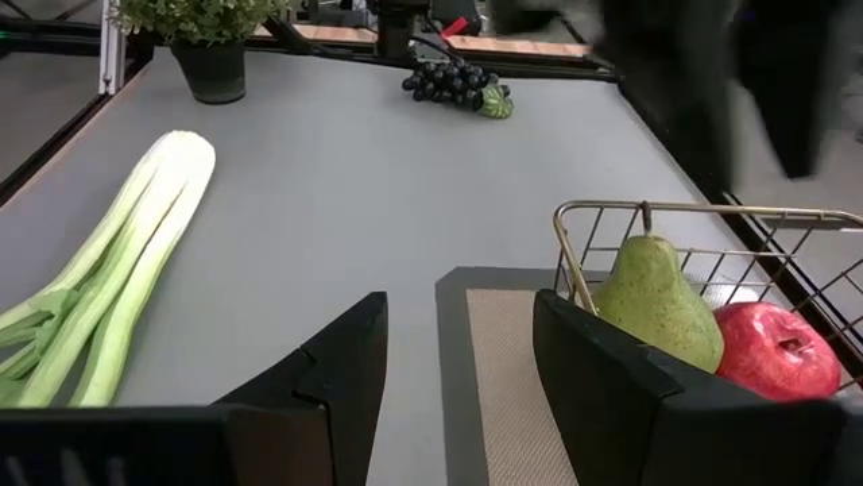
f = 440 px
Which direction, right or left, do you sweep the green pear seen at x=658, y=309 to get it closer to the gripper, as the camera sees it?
Left

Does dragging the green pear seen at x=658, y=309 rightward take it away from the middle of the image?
Yes

